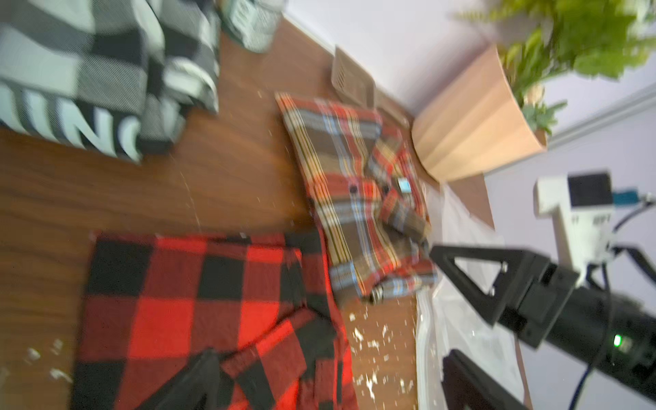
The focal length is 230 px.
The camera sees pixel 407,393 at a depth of 313 mm.
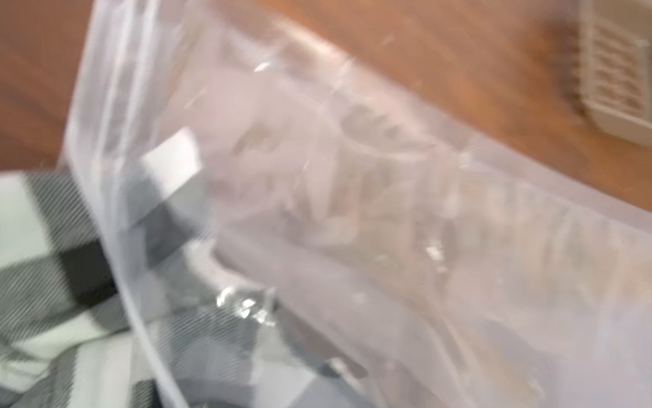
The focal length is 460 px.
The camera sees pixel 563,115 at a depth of 408 mm.
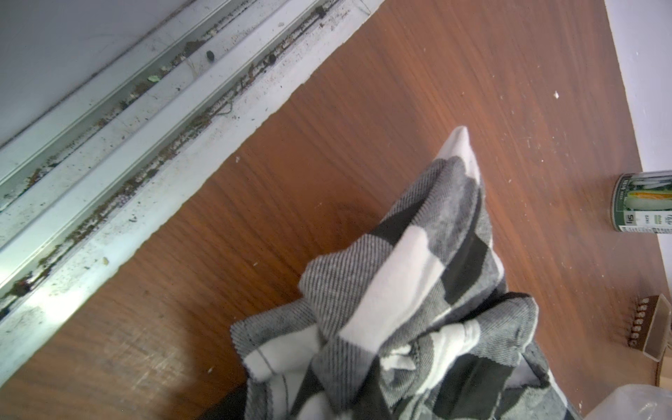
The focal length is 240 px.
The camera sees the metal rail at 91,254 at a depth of 98 mm.
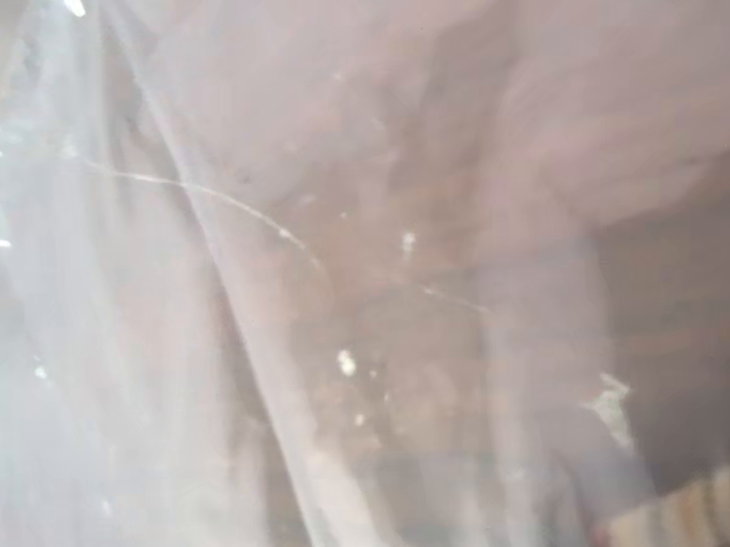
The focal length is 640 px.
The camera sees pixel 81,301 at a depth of 190 mm.
